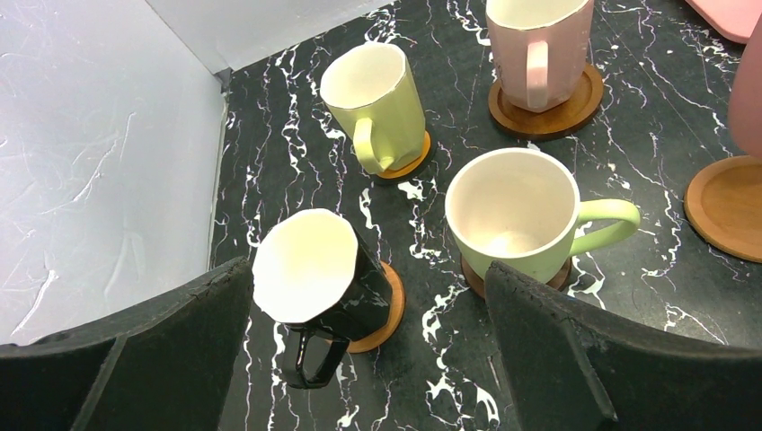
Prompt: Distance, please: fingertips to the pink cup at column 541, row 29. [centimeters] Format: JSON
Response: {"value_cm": 25.3}

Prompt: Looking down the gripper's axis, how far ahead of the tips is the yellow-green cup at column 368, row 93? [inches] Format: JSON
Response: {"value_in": 9.1}

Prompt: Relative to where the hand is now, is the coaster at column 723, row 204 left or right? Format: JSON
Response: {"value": "right"}

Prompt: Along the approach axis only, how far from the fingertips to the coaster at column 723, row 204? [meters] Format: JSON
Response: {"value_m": 0.114}

